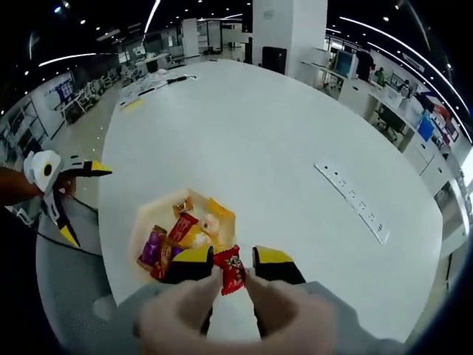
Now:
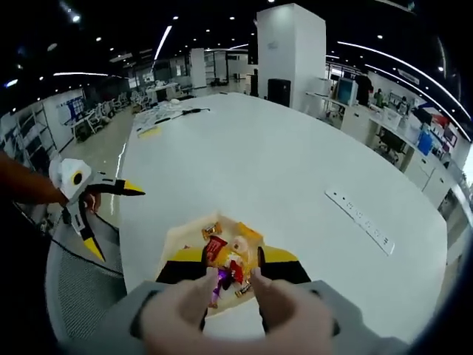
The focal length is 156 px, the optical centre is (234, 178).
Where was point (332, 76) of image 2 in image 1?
[332, 49]
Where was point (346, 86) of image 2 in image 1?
[346, 58]
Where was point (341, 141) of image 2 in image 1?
[336, 112]
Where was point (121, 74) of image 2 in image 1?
[110, 51]
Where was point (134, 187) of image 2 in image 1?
[100, 167]
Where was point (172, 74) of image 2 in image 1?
[163, 45]
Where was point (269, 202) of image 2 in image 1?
[249, 174]
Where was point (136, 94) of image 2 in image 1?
[125, 68]
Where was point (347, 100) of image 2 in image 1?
[346, 72]
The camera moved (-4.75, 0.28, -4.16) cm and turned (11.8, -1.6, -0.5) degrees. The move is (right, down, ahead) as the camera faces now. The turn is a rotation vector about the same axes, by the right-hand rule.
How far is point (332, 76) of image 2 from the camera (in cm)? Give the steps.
Match in image 1: (332, 49)
Lens distortion: too large to triangulate
Estimated depth ≈ 442.8 cm
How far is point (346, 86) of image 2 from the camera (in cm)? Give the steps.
Match in image 1: (346, 58)
Lens distortion: too large to triangulate
Estimated depth ≈ 145.7 cm
